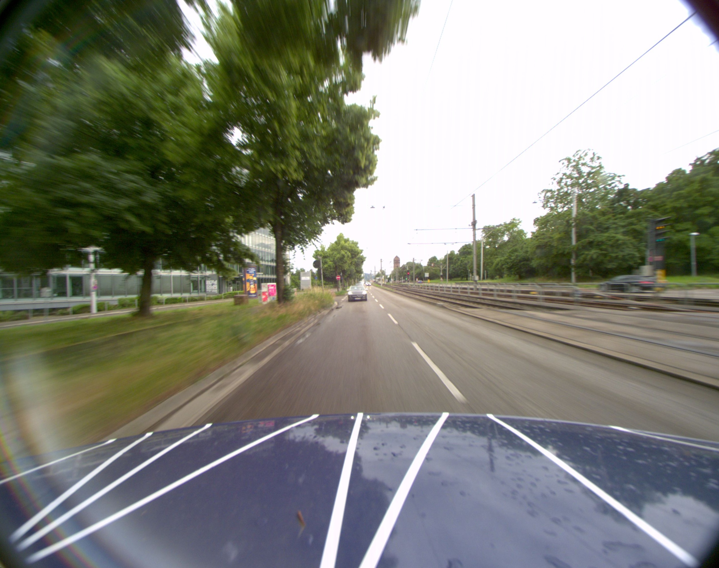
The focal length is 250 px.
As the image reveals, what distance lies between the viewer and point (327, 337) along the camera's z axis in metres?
7.91

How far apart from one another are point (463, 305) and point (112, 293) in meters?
48.6

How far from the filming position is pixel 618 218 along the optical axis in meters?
28.6

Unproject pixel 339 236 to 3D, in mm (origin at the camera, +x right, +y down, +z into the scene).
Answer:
(-3361, -7718, 38848)

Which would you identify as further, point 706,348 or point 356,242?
point 356,242

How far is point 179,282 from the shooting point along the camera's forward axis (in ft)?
144

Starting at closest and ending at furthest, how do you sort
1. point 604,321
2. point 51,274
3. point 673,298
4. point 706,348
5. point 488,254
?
1. point 706,348
2. point 604,321
3. point 51,274
4. point 673,298
5. point 488,254

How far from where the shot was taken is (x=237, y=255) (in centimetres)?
1386

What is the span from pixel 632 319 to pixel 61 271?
23.3m

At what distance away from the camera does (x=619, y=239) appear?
25277 mm

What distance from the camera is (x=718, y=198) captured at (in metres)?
25.8

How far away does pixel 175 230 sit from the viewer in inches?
489

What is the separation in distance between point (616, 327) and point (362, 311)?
10096mm

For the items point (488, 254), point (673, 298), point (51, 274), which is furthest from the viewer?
point (488, 254)

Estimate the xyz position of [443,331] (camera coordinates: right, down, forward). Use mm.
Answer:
(2736, 1472, 8330)

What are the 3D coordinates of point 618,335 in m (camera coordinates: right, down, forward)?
(6.59, 1.24, 6.45)

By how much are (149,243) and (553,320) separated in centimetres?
1577

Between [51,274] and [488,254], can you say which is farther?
[488,254]

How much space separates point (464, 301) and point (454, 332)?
11.1 metres

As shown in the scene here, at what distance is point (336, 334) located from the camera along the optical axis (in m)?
8.32

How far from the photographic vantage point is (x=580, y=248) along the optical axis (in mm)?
28720

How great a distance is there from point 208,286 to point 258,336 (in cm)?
4105

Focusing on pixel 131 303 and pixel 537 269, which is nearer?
pixel 131 303
